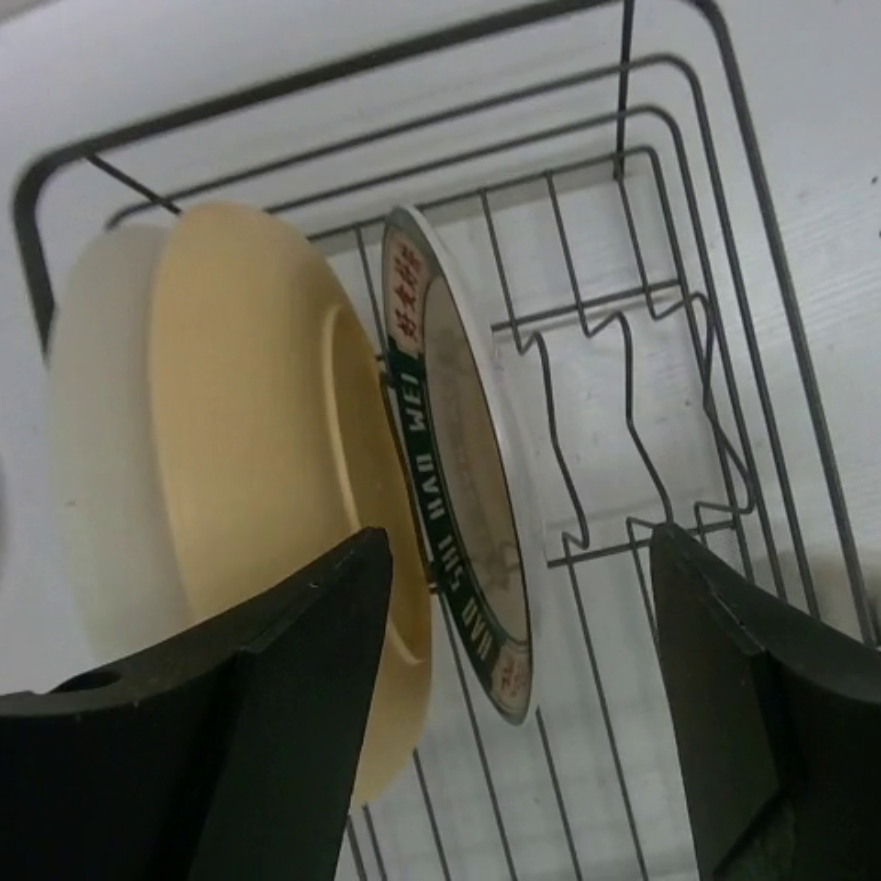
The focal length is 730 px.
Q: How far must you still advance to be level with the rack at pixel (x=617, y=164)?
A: 23.4 centimeters
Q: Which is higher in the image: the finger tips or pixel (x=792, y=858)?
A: the finger tips
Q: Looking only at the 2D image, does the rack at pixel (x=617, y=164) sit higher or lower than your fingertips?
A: higher
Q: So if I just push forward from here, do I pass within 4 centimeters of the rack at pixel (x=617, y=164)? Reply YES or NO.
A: NO
